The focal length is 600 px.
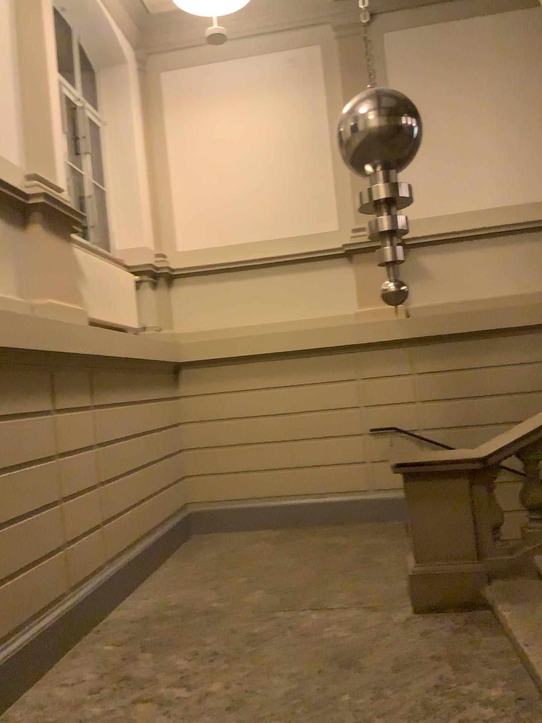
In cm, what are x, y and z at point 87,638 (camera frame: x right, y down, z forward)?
(-119, 186, 393)

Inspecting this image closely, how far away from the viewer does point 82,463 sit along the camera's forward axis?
4465mm

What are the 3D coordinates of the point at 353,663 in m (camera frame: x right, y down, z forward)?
(0.45, 1.68, 3.25)

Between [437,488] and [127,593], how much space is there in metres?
2.52

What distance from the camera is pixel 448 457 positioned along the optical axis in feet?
13.1

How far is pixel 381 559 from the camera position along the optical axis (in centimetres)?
488

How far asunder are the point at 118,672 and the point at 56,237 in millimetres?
3009

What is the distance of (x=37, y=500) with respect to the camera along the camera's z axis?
3.78 meters

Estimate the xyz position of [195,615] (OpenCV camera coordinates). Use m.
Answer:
(-0.51, 1.80, 4.12)

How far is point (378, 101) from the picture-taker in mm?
3959

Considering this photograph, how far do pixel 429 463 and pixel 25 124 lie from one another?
3690mm

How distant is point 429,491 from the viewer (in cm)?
395

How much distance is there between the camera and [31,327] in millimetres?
3855

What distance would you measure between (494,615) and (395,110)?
3219 mm

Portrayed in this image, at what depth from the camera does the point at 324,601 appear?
4.14 meters

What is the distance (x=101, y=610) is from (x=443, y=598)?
2403 mm

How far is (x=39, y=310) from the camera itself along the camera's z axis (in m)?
4.27

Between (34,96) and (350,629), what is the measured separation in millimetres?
4276
